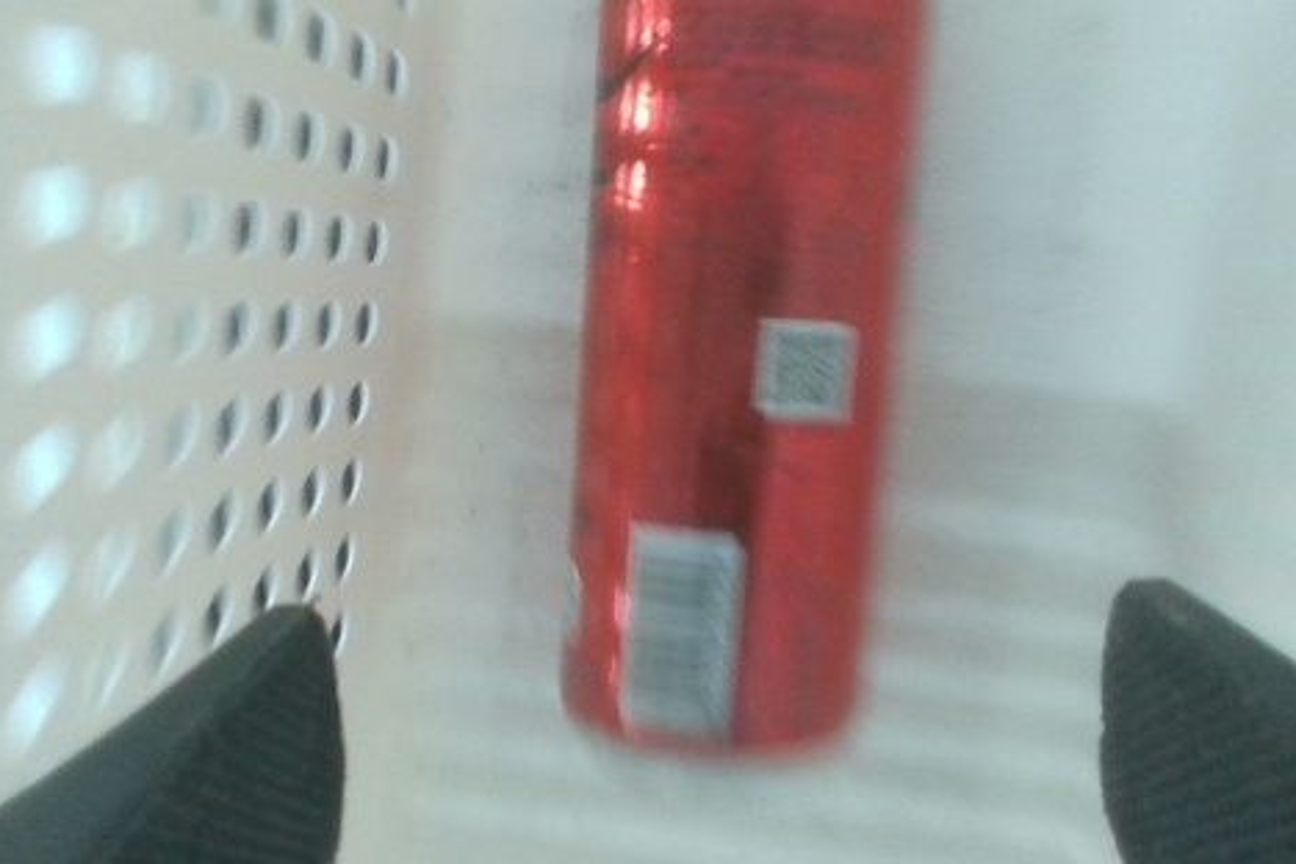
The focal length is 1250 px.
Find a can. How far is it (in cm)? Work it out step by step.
Pixel: (746, 283)
Edges: (586, 313), (890, 335)
Size in pixels = sqrt((890 - 586)^2 + (335 - 313)^2) = 305 px
Actual size ≈ 5.1 cm
Depth = focal length * actual size / size in pixels = 1250 * 5.1 / 305 = 20.9 cm
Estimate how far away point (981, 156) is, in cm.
23.7
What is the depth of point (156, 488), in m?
0.178
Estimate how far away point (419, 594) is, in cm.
26.0
